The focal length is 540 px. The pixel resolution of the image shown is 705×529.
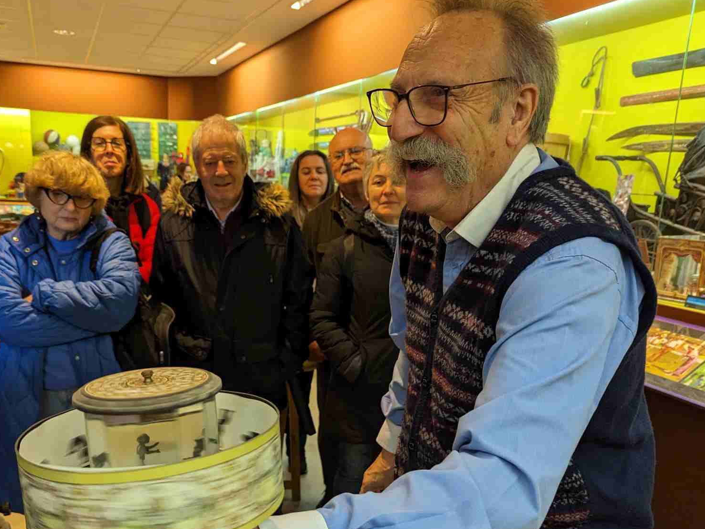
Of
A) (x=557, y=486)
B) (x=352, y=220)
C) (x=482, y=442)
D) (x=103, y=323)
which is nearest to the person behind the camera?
(x=482, y=442)

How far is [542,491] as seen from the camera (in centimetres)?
68

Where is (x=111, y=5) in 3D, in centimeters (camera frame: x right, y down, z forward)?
(-246, -263, 540)

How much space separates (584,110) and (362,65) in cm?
266

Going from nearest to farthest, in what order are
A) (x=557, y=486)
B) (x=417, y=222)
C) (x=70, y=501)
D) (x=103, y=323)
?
(x=70, y=501) < (x=557, y=486) < (x=417, y=222) < (x=103, y=323)

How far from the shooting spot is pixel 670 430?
82.0 inches

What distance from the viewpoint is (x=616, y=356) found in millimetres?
800

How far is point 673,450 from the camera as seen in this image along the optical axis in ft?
6.80

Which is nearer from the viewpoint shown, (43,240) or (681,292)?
(43,240)

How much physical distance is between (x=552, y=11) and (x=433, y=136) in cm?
268

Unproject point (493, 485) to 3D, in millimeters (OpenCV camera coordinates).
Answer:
(165, 261, 651)

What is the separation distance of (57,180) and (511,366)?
1.72 meters

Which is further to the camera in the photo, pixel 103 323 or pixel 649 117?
pixel 649 117

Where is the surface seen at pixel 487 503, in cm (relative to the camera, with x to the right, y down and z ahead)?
(16, 28, 65)

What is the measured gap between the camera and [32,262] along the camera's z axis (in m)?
1.82

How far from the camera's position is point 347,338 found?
2.06 metres

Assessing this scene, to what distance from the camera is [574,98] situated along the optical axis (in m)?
2.81

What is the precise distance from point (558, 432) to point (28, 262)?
1795mm

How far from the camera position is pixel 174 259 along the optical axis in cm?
201

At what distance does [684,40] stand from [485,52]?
6.50ft

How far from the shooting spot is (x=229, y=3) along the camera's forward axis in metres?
5.37

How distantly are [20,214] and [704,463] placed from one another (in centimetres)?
687

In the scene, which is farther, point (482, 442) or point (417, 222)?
point (417, 222)
